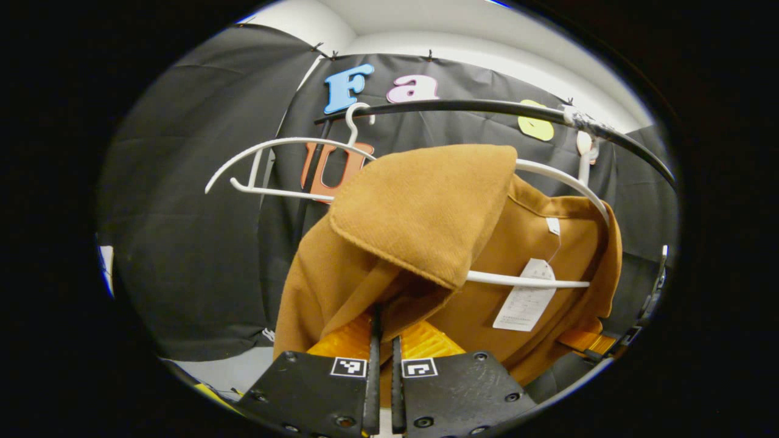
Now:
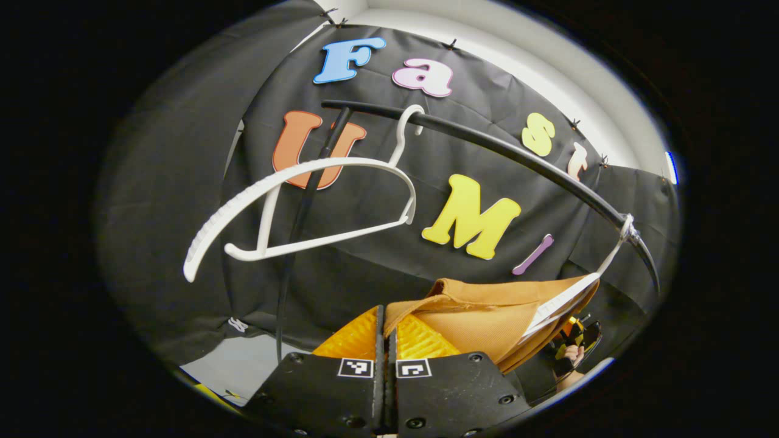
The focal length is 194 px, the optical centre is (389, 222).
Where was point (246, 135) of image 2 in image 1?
[278, 164]
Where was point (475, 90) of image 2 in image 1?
[462, 93]
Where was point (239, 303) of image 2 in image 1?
[274, 314]
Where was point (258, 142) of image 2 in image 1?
[289, 168]
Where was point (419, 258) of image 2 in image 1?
hidden
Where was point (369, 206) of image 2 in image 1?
hidden
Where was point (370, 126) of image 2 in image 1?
[376, 143]
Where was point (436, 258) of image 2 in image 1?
hidden
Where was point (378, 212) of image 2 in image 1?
hidden
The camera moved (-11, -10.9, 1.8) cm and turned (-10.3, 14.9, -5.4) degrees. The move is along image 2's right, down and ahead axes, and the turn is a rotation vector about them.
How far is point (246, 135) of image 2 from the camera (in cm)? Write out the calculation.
Same point in image 1: (278, 164)
Lens distortion: too large to triangulate
Estimated depth ~ 52.2 cm
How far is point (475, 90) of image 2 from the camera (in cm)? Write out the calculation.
Same point in image 1: (462, 93)
Lens distortion: too large to triangulate
Estimated depth ~ 51.0 cm
